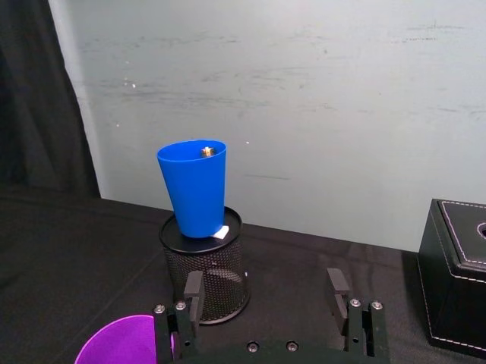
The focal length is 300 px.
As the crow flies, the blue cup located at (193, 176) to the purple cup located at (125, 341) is 13.9 cm.
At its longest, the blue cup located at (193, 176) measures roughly 9.5 cm.
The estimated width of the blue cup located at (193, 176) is 5.1 cm.
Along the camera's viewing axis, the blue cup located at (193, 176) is 24.8 cm out.
